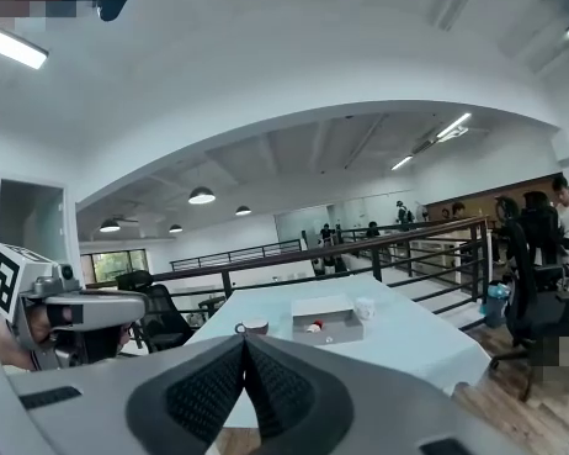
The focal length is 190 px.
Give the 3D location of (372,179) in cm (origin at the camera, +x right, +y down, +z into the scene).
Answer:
(358.8, -193.4, 740.3)

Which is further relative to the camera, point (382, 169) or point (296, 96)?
point (382, 169)

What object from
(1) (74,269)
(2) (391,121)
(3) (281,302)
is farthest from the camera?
(2) (391,121)

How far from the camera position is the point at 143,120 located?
1.62m

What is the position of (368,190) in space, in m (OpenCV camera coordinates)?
(3.420, -1.488, 7.444)

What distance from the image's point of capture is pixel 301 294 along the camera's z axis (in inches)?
46.88

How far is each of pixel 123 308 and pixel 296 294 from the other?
116.2 cm

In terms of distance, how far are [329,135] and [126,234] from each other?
21.522 ft

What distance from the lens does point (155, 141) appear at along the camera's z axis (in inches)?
63.26

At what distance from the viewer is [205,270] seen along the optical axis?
1.62m

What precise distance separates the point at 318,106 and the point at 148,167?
1.84 meters

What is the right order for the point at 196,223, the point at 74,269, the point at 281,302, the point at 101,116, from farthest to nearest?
the point at 196,223
the point at 101,116
the point at 74,269
the point at 281,302

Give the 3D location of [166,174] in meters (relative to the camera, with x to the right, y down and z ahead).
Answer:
(-3.257, -1.573, 4.501)

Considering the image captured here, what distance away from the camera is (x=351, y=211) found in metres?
7.66

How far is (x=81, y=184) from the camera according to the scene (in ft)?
5.34

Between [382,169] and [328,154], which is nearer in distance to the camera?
[328,154]

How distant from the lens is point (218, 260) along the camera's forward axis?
740.3cm

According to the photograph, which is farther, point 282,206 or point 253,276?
point 282,206

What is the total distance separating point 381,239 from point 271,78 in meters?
1.79

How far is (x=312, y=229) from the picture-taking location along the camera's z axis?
7.87 meters

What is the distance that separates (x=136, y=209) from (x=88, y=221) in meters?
1.57

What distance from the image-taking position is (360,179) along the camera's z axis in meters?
7.46

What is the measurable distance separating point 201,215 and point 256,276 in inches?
139.45
